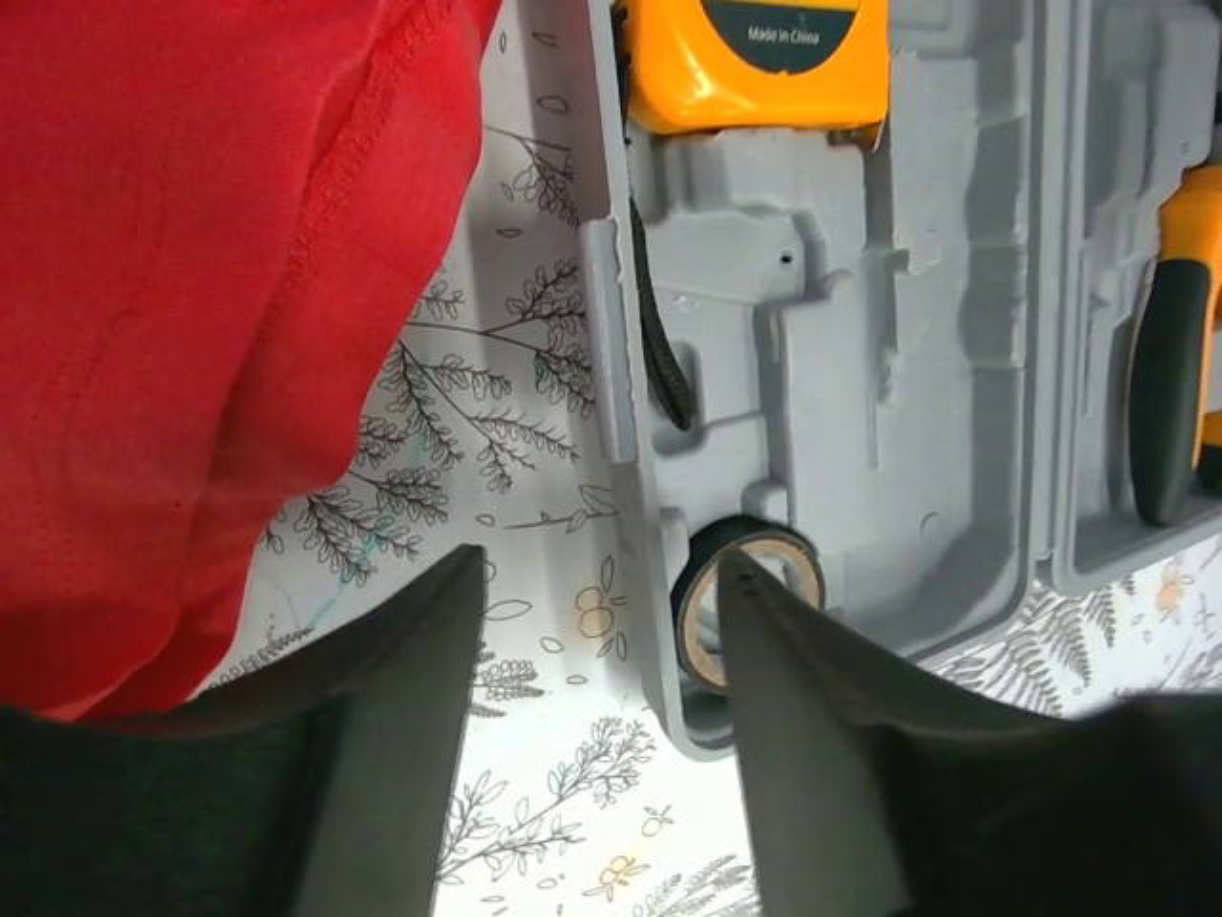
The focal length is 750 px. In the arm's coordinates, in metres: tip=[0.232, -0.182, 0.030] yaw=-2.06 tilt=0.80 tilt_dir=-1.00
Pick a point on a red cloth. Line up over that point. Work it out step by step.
Red cloth: at (235, 176)
Going straight down, the gripper lands at: (556, 533)
Offset right in the image ≈ -0.058 m
Offset up in the image ≈ 0.065 m
Image right, in the arm's axes = (cos(yaw), sin(yaw)) = (cos(-2.06), sin(-2.06)) = (-0.470, -0.883)
Image up, in the arm's axes = (-sin(yaw), cos(yaw)) = (0.883, -0.470)
Move = offset right × image right + offset up × image up = -0.058 × (-0.470, -0.883) + 0.065 × (0.883, -0.470) = (0.085, 0.021) m
Target = tip + move = (0.232, -0.182) + (0.085, 0.021) = (0.317, -0.161) m
Length of the move = √(0.085² + 0.021²) = 0.088 m
Lined up to begin with (within 0.02 m)? 0.088 ≥ 0.02, so no
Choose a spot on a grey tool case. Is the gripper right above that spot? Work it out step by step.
Grey tool case: at (898, 319)
Going straight down, the gripper lands at: (556, 533)
Offset right in the image ≈ 0.085 m
Offset up in the image ≈ 0.047 m
Image right, in the arm's axes = (cos(yaw), sin(yaw)) = (cos(-2.06), sin(-2.06)) = (-0.470, -0.883)
Image up, in the arm's axes = (-sin(yaw), cos(yaw)) = (0.883, -0.470)
Move = offset right × image right + offset up × image up = 0.085 × (-0.470, -0.883) + 0.047 × (0.883, -0.470) = (0.002, -0.097) m
Target = tip + move = (0.232, -0.182) + (0.002, -0.097) = (0.234, -0.279) m
Length of the move = √(0.002² + (-0.097)²) = 0.097 m
Lined up (within 0.02 m)? 0.097 ≥ 0.02, so no
